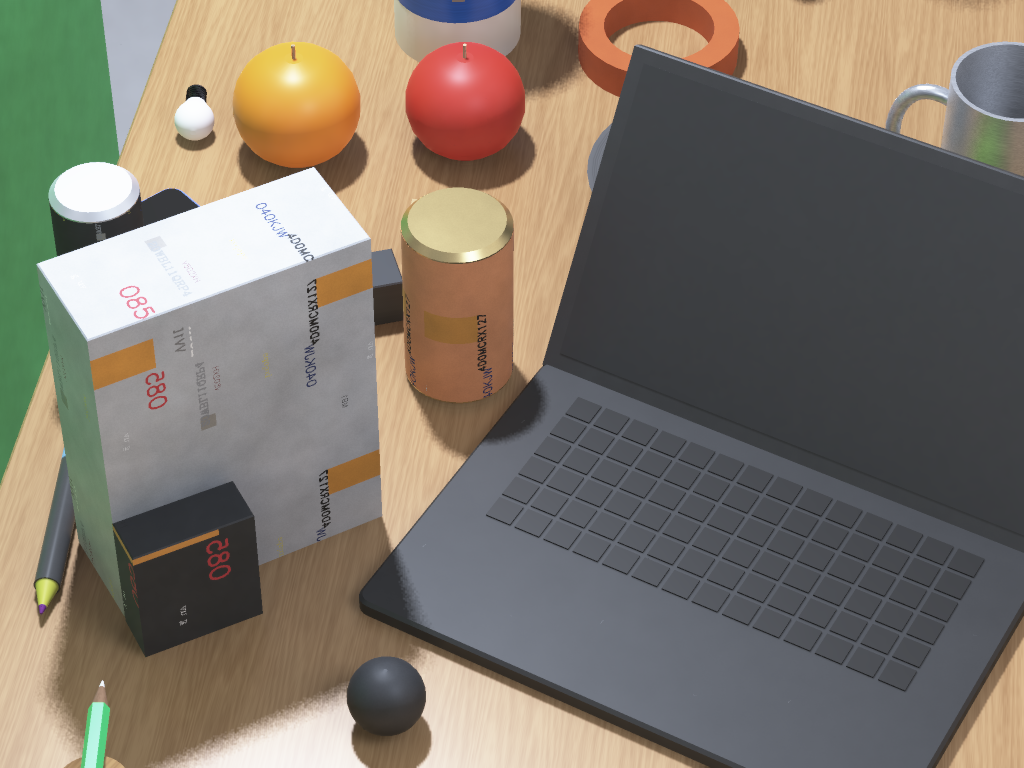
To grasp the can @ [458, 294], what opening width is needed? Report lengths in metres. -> About 0.06 m.
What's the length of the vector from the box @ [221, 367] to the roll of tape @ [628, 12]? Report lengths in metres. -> About 0.59 m.
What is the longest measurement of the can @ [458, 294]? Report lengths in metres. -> About 0.13 m.
